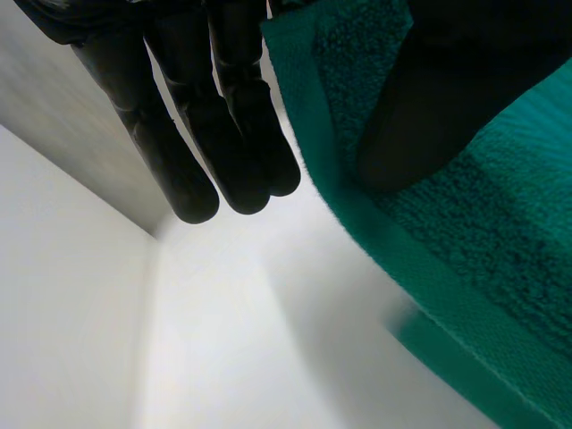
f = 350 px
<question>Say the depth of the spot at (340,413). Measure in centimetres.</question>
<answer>24.5 cm.</answer>
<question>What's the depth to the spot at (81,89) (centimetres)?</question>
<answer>57.4 cm.</answer>
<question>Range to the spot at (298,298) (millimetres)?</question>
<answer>358 mm.</answer>
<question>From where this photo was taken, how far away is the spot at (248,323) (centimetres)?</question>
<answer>37.7 cm.</answer>
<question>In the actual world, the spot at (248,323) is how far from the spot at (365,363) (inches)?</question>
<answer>6.0 in.</answer>
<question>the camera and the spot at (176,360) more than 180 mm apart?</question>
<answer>Yes.</answer>
